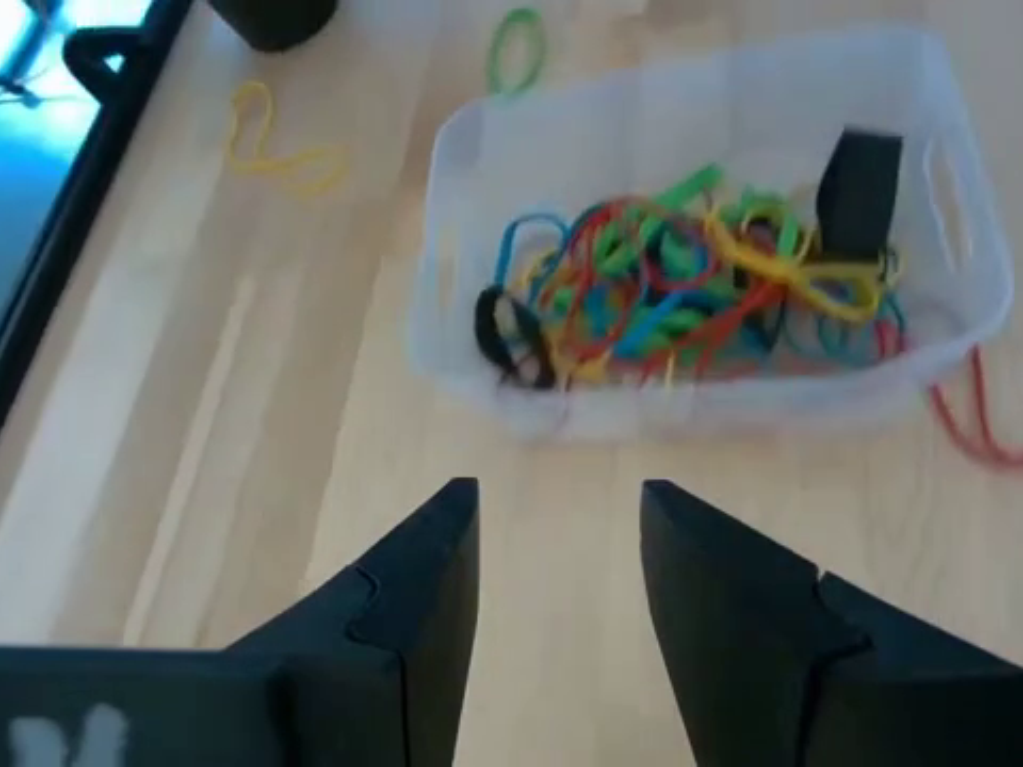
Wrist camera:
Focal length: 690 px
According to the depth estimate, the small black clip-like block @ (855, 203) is 0.276 m from the camera.
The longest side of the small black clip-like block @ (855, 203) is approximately 0.053 m.
